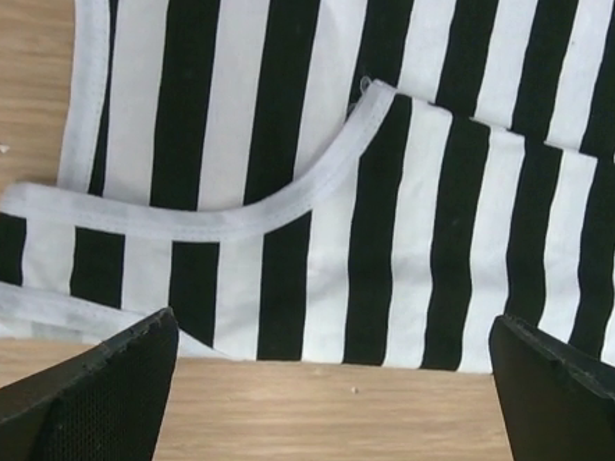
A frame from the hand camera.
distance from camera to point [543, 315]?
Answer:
Estimated at 25.7 cm.
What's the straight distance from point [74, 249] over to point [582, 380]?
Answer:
The distance is about 20.3 cm.
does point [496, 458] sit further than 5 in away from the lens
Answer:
yes
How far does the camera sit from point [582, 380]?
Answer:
Point [582, 380] sits about 9.1 cm away.
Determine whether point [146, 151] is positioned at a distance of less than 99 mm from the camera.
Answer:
no
